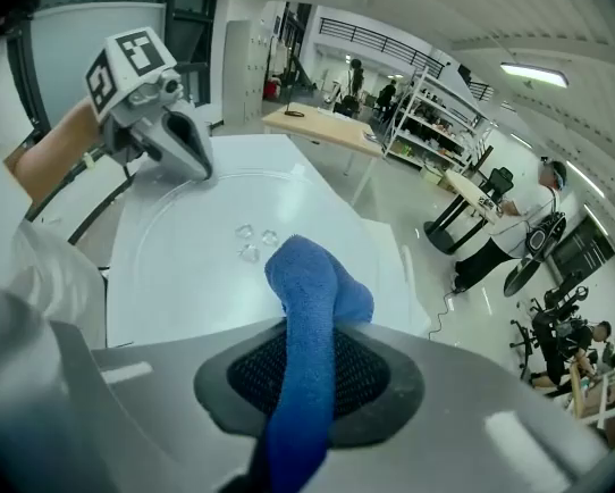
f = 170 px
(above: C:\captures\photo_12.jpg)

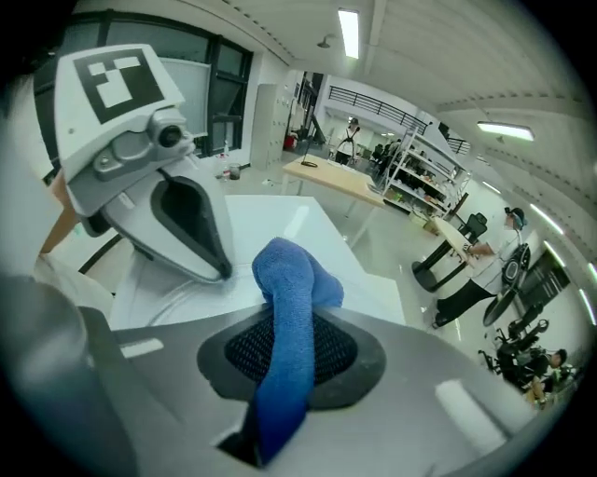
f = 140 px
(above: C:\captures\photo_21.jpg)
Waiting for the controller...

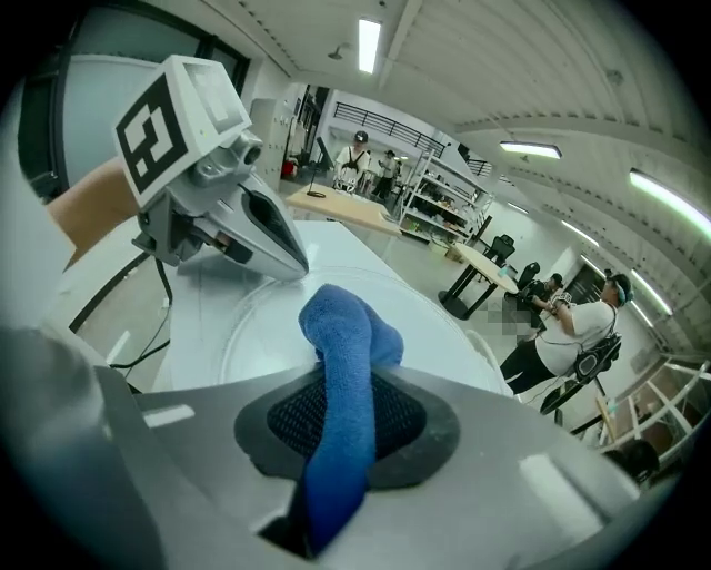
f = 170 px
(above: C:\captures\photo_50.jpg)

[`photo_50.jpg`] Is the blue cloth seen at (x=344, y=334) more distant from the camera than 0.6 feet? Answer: No
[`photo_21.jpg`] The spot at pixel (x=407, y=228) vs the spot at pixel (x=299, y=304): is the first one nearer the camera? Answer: No
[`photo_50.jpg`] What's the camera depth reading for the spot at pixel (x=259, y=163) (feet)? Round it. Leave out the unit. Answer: 7
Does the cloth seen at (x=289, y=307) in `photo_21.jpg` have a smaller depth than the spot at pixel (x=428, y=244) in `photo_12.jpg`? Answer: Yes
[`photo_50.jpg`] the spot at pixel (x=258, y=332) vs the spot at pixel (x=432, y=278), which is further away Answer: spot at pixel (x=432, y=278)
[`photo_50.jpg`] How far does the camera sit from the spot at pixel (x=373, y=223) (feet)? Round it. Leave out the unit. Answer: 4
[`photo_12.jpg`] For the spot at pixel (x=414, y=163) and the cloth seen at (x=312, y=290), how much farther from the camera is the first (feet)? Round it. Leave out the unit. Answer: 9
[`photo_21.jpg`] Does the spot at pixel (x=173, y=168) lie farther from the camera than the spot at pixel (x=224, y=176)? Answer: No
